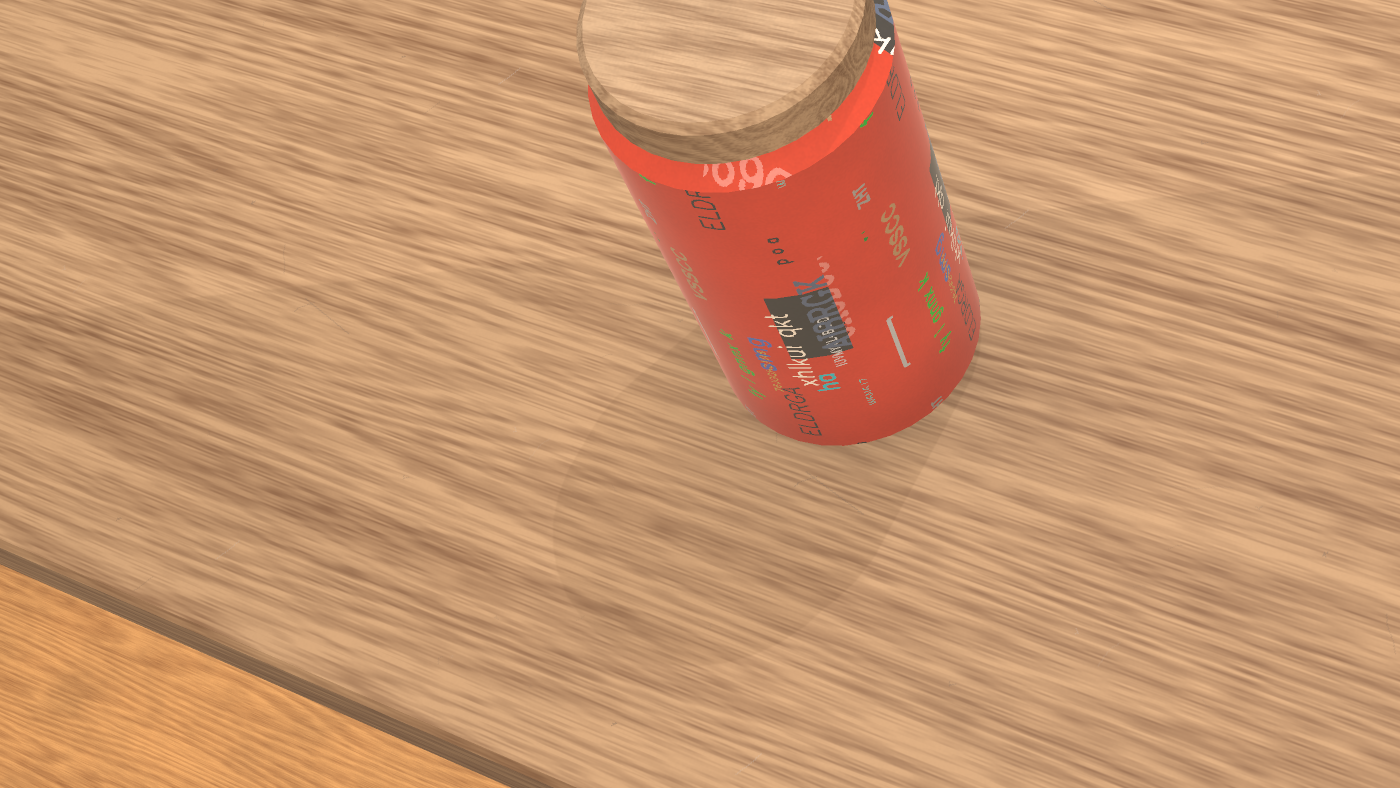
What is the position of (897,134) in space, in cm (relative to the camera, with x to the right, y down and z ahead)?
(4.5, -5.9, 52.9)

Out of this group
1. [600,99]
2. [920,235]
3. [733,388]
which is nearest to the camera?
[600,99]

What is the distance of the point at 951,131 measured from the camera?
66.2cm

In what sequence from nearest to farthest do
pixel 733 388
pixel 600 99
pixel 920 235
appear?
1. pixel 600 99
2. pixel 920 235
3. pixel 733 388

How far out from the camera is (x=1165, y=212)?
632 millimetres

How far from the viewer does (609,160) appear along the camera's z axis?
68.9 cm

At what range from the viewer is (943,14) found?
2.239 ft

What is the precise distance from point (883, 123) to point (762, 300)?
0.057 meters

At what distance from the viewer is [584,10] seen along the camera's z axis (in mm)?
521

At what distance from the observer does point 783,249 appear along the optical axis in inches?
20.97

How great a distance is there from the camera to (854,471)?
2.030ft

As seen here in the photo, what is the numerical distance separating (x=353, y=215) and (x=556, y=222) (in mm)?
66

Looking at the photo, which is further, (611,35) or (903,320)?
(903,320)

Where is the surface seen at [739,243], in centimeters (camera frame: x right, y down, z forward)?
(0.9, -3.4, 53.1)

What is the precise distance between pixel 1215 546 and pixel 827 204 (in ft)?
0.463

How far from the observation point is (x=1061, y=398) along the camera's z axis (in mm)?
613

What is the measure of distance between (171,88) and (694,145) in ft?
0.986

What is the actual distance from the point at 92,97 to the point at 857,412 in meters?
0.300

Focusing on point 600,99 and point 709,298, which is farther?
point 709,298

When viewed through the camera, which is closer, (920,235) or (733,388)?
(920,235)

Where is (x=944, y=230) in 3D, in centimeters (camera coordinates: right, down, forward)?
(6.0, -4.0, 57.5)

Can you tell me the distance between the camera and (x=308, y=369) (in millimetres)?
681

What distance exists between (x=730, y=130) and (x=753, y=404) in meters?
0.133
